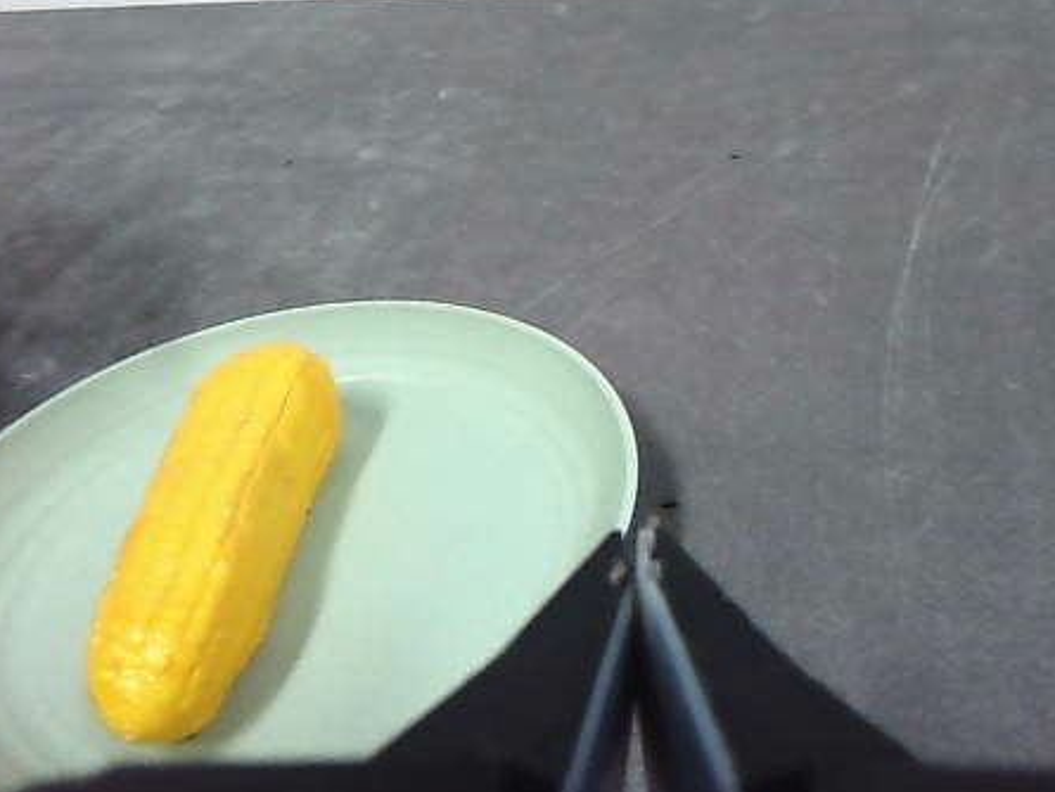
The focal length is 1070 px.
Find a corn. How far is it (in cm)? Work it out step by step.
Pixel: (183, 612)
Edges: (137, 512), (285, 570)
Size in the image = √((285 - 137)² + (570 - 512)²) = 159 px
Real size ≈ 3.9 cm
Depth = focal length × real size / size in the image = 1070 × 3.9 / 159 = 26.2 cm
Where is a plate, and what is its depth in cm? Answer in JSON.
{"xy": [484, 470], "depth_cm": 32.6}
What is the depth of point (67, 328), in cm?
42.5
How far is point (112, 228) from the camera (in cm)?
49.8
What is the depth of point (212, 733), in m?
0.26
